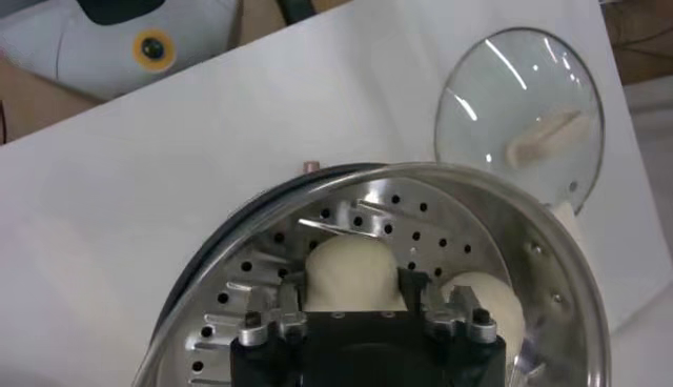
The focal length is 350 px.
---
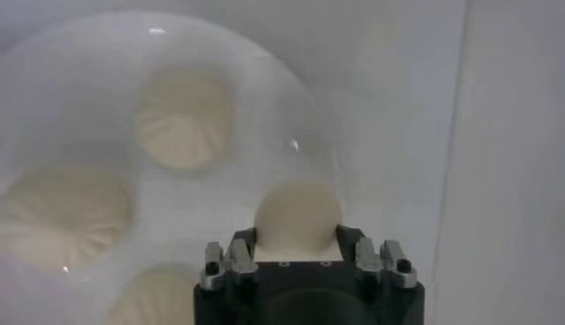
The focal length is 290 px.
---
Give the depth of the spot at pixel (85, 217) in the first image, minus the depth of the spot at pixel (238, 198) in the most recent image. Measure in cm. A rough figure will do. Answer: 4 centimetres
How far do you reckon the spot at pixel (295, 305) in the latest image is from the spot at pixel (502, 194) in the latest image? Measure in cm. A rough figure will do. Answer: Approx. 41 centimetres
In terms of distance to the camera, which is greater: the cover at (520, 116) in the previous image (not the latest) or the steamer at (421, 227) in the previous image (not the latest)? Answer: The cover
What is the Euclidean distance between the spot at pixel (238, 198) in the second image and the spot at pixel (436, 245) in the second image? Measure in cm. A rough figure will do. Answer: Approx. 28 centimetres
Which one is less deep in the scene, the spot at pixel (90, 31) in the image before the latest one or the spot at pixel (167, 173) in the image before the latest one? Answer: The spot at pixel (167, 173) in the image before the latest one
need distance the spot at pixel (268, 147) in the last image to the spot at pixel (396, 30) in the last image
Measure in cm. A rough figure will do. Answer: Approx. 21 centimetres
